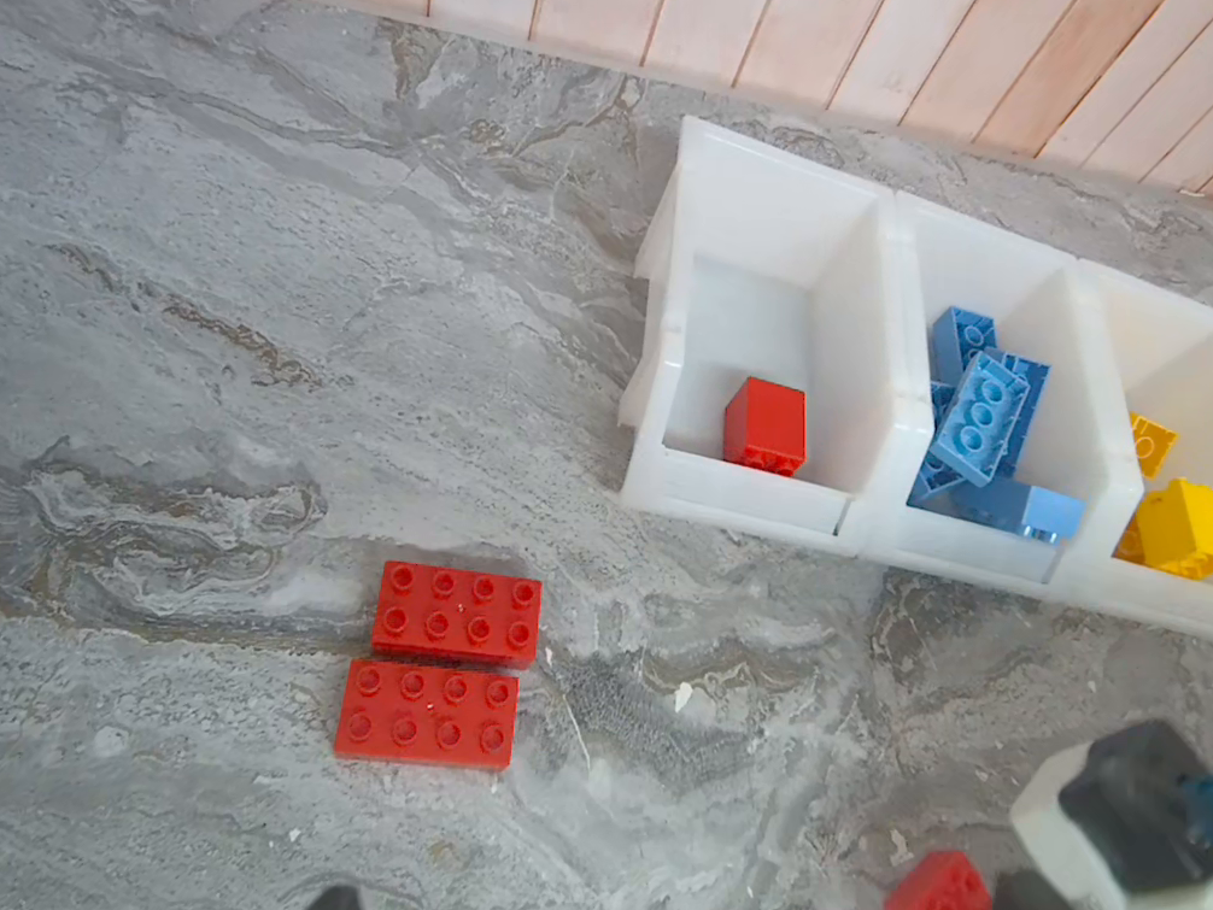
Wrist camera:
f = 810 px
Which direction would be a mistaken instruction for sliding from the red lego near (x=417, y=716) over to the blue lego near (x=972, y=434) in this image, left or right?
Left.
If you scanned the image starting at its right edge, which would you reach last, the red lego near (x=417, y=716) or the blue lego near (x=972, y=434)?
The red lego.
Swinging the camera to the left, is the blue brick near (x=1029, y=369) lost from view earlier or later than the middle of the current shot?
Earlier.
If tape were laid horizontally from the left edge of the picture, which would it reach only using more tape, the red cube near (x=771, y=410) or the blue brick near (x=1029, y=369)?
The blue brick.
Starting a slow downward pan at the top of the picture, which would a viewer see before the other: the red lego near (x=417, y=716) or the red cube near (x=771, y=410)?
The red cube.
